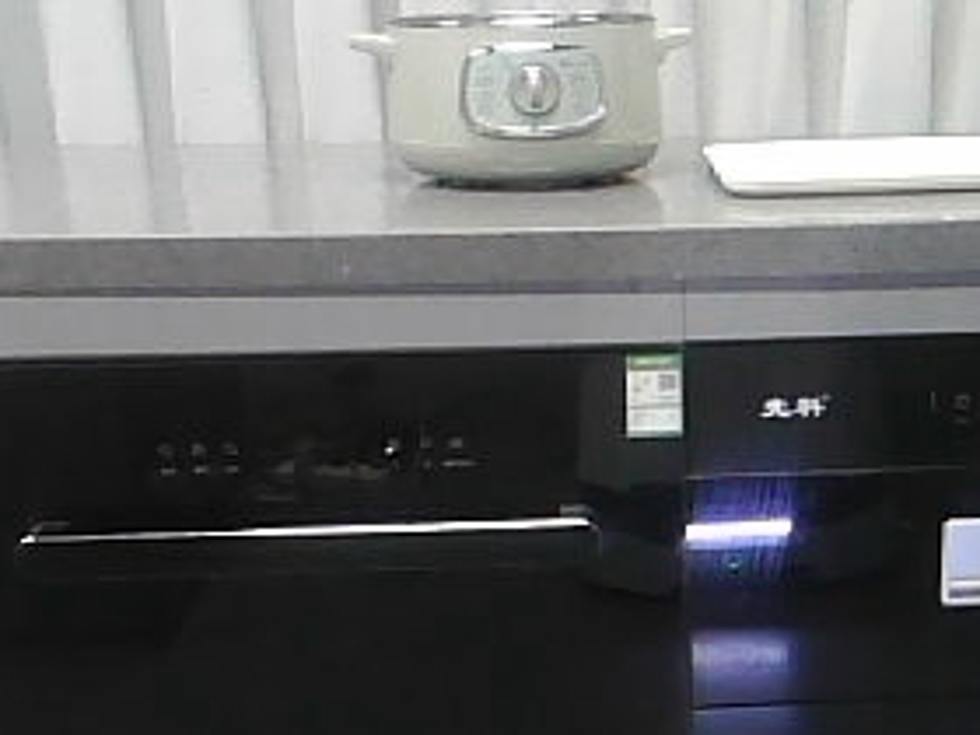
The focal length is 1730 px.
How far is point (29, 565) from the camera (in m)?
1.360
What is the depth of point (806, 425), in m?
1.380
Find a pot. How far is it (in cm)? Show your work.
Position in the image: (498, 96)
Edge pixels: (390, 98), (656, 98)
Apparent size = 656 − 390 = 266 px
True size ≈ 23.0 cm
Depth = focal length × true size ÷ apparent size = 1730 × 23.0 ÷ 266 = 149.6 cm
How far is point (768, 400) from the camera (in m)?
1.370
